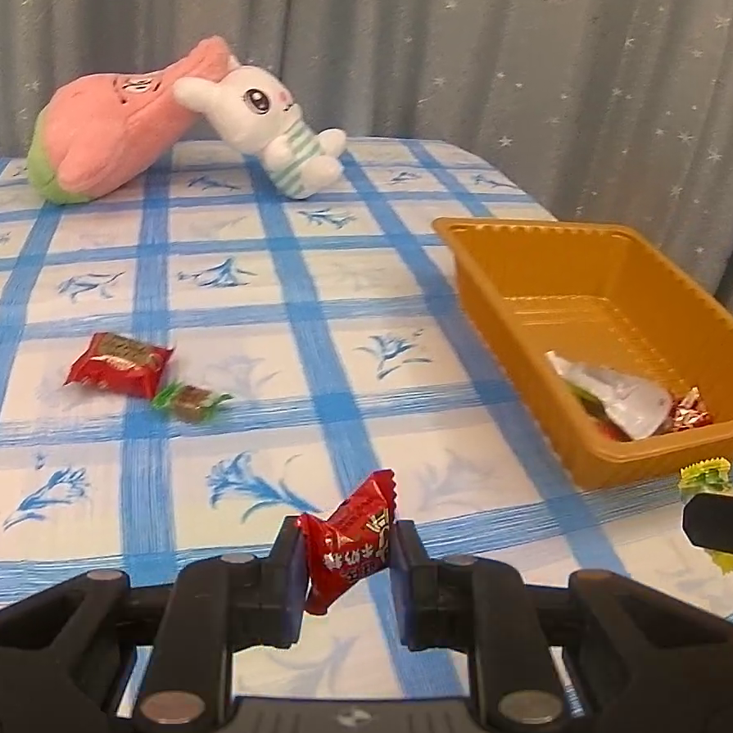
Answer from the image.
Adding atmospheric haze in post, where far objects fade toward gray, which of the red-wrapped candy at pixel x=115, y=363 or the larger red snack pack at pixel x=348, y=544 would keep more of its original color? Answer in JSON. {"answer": "the larger red snack pack"}
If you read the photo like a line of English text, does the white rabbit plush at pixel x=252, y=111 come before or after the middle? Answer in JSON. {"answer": "before"}
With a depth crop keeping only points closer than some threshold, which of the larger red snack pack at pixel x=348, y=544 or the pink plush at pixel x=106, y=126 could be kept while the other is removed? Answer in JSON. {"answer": "the larger red snack pack"}
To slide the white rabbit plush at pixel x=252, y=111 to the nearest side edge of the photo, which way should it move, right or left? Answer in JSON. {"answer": "left"}
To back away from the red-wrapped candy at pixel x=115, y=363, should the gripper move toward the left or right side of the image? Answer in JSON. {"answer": "right"}
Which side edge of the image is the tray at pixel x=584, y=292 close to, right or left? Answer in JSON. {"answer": "right"}
